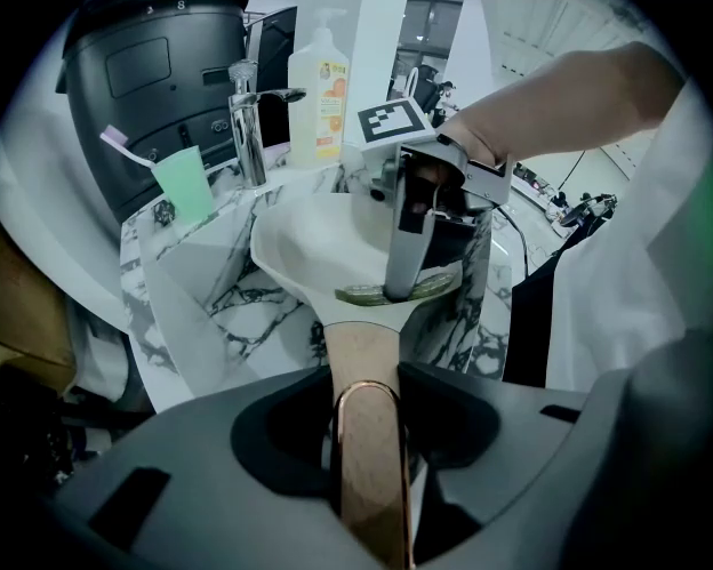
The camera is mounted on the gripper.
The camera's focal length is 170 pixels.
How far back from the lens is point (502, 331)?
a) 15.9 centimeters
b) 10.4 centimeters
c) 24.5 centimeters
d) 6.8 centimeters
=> b) 10.4 centimeters
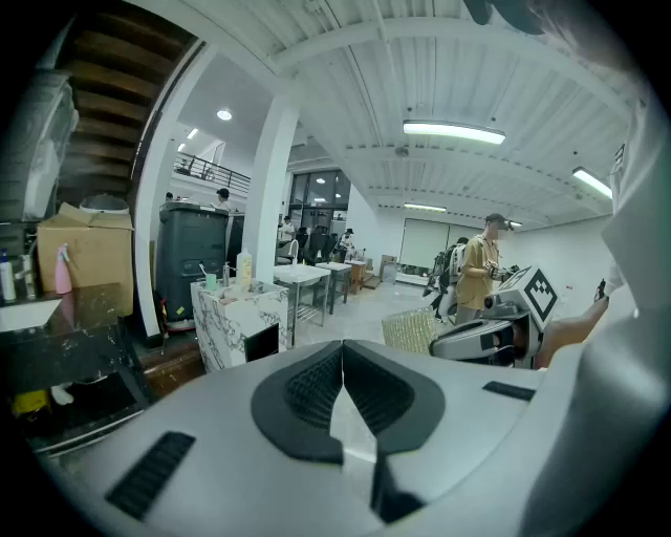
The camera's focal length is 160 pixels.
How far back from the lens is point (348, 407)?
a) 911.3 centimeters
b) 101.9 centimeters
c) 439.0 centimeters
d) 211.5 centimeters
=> b) 101.9 centimeters
